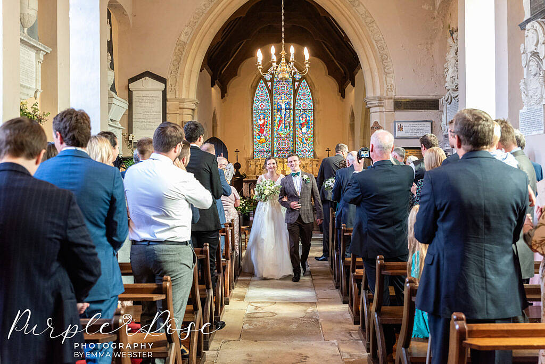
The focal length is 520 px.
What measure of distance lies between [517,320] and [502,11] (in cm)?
416

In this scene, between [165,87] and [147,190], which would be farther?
[165,87]

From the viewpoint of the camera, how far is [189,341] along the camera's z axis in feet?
10.6

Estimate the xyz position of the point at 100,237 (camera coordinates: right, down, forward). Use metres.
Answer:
(-0.71, 0.23, 2.14)

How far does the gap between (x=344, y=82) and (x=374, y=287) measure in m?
14.9

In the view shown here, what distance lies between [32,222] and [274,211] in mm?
4438

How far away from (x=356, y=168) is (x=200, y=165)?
1581 millimetres

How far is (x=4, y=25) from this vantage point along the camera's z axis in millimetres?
4117

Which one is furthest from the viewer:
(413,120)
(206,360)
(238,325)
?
(413,120)

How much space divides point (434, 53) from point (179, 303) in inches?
331

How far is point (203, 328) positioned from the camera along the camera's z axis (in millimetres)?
3400

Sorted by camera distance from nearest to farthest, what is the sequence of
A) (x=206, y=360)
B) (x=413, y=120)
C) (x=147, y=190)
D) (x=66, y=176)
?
(x=66, y=176), (x=147, y=190), (x=206, y=360), (x=413, y=120)

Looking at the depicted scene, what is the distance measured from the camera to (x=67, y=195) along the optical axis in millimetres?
1611

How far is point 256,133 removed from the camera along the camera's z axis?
18.7 metres

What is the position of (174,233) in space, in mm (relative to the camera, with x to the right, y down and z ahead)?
(-505, 267, 2650)

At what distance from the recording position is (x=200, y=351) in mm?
3266

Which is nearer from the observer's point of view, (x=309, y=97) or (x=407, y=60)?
(x=407, y=60)

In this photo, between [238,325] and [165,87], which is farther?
[165,87]

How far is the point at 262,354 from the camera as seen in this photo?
11.0 feet

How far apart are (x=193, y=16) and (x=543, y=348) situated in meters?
9.24

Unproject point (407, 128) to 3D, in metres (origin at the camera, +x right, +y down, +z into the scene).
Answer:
(2.51, -0.99, 9.57)

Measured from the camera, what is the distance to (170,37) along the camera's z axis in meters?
9.73

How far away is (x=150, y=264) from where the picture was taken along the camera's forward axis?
263 centimetres
